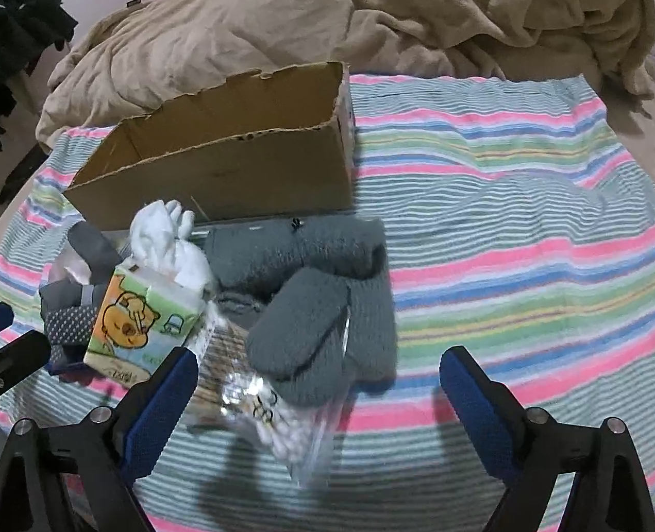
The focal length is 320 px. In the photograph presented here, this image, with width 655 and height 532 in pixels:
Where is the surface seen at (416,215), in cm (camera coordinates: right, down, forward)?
(5.9, -3.3, 20.5)

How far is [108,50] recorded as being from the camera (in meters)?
0.408

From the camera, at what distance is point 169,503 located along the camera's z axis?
12.8 centimetres

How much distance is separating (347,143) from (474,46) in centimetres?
28.6

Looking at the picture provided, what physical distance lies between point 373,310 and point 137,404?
0.359ft

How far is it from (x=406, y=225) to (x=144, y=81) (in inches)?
19.06

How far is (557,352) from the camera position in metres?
0.139

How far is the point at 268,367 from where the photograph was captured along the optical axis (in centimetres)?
11.6

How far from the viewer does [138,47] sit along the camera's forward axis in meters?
0.396

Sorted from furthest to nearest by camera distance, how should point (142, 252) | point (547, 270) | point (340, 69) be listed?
point (340, 69), point (142, 252), point (547, 270)

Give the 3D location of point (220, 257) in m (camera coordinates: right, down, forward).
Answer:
(-0.058, -0.005, 0.166)

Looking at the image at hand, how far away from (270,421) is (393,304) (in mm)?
91

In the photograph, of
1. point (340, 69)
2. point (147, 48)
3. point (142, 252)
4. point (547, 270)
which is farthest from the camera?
point (147, 48)

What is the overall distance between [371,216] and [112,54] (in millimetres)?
619

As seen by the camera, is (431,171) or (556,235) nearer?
(556,235)

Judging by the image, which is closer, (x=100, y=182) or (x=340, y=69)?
(x=100, y=182)

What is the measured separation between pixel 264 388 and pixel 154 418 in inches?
2.15

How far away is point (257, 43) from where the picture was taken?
328 mm

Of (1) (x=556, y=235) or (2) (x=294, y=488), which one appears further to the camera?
(1) (x=556, y=235)

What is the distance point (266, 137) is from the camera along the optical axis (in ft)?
0.539

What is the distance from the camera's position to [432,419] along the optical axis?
0.446 ft

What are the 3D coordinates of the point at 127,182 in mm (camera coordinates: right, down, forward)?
(-148, -62, 195)

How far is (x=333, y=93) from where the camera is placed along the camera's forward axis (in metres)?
0.250
